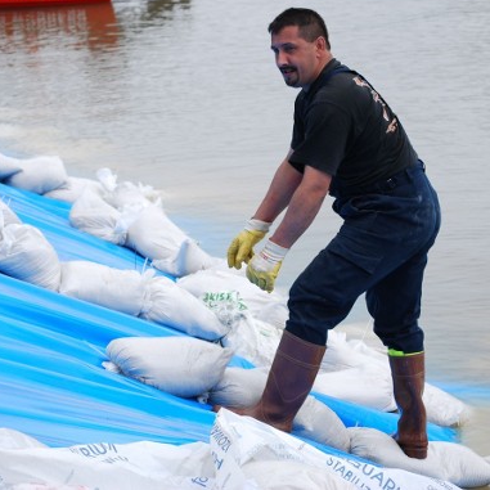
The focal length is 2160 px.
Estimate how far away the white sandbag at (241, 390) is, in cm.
780.9
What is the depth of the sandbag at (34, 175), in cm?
1349.4
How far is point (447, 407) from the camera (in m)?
9.154
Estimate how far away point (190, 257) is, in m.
11.313
